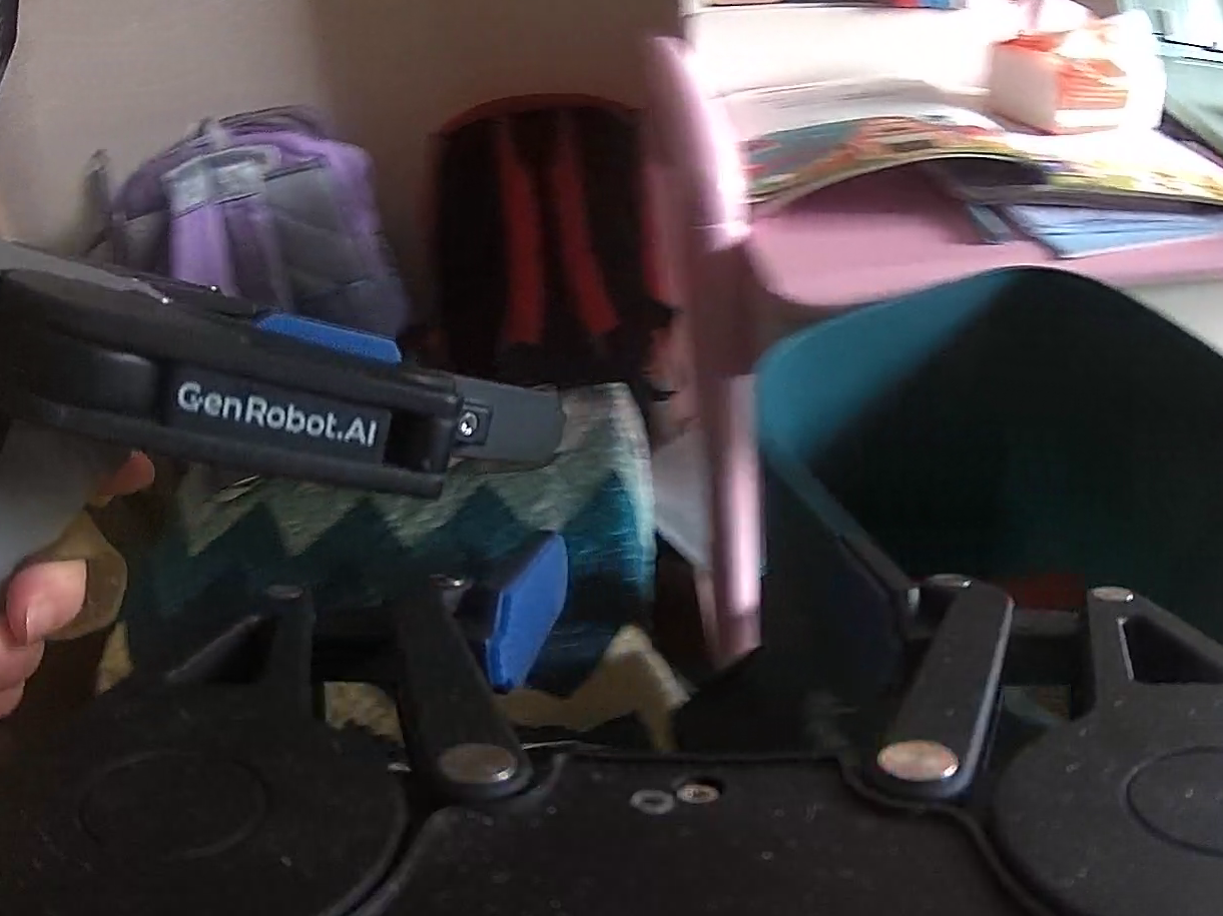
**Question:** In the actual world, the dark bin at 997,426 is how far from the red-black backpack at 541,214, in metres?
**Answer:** The distance is about 0.59 metres.

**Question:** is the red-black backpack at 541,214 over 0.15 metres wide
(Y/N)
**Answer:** Y

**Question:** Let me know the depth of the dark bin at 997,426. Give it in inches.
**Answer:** Around 16 inches.

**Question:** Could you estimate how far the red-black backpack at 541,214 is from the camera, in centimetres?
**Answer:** Somewhere near 82 centimetres.

